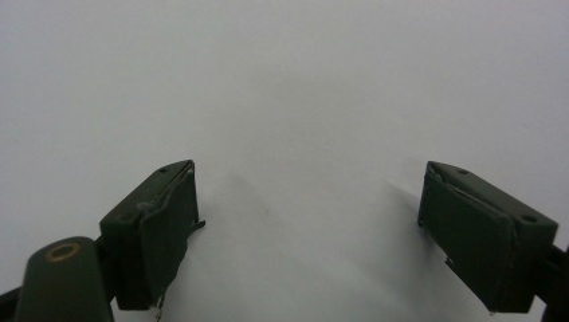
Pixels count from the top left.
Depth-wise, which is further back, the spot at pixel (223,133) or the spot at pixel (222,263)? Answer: spot at pixel (223,133)
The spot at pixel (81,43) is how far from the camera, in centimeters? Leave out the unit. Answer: 14.9
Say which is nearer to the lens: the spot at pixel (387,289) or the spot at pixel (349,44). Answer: spot at pixel (387,289)
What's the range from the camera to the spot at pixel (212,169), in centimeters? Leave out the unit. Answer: 11.5
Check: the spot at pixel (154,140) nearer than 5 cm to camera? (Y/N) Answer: N
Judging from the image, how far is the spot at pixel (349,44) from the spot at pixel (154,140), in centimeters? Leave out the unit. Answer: 10.6
